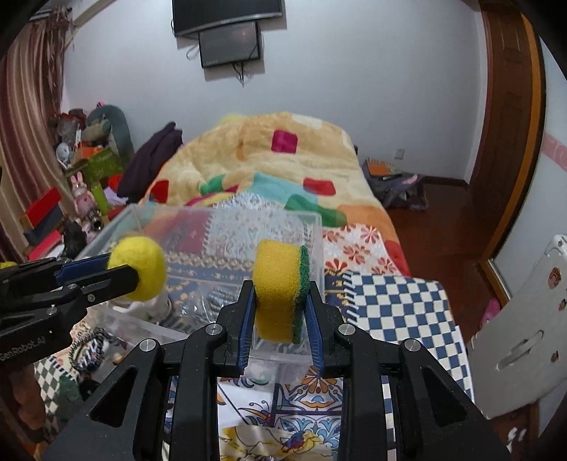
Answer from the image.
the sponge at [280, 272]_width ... 2.6 centimeters.
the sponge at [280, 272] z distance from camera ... 11.2 centimeters.
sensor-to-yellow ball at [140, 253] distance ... 12.6 centimeters.
